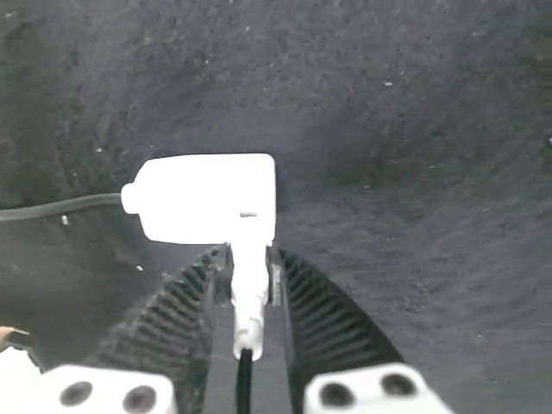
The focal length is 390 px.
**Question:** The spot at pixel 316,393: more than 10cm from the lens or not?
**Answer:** no

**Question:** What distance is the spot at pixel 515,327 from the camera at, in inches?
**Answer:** approximately 7.7in

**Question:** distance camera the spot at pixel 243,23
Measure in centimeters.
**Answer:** approximately 11.9cm

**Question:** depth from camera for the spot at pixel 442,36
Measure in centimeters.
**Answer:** approximately 11.9cm

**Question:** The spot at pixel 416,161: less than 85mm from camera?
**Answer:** no

